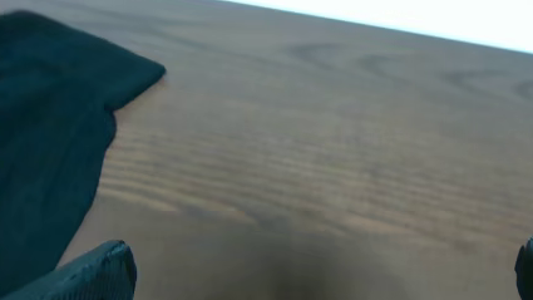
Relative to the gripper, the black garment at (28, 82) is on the left.
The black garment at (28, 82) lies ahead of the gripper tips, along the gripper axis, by 29.0 centimetres.
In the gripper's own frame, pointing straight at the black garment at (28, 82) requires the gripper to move down.
